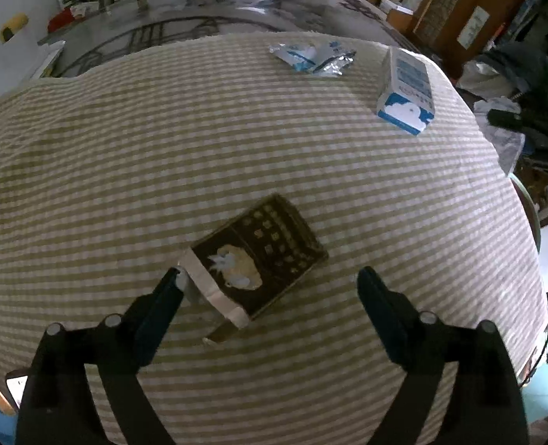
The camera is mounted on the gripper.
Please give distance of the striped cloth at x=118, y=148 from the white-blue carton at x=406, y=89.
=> 25.7 centimetres
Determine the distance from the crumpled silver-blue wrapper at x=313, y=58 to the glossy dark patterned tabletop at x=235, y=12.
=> 20.4 centimetres
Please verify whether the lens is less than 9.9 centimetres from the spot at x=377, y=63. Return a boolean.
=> false
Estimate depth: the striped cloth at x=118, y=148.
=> 15.8 centimetres
